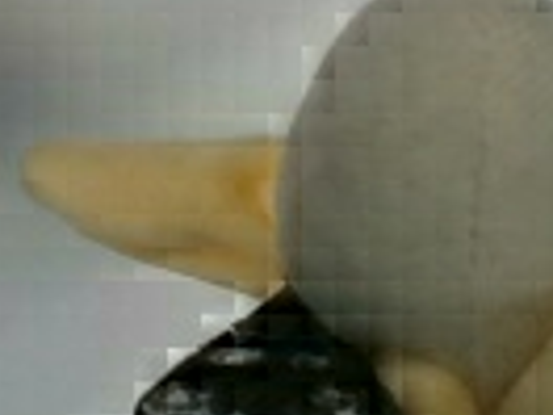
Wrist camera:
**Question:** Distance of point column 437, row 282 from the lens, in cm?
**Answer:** 13.9 cm

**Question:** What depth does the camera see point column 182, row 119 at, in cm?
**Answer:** 31.7 cm

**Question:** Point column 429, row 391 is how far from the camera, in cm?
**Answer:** 13.7 cm

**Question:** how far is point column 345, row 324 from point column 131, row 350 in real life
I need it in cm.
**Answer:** 18.2 cm

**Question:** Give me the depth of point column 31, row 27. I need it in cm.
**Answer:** 31.9 cm

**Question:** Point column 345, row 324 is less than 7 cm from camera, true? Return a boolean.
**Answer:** false

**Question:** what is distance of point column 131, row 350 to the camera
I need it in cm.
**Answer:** 31.8 cm

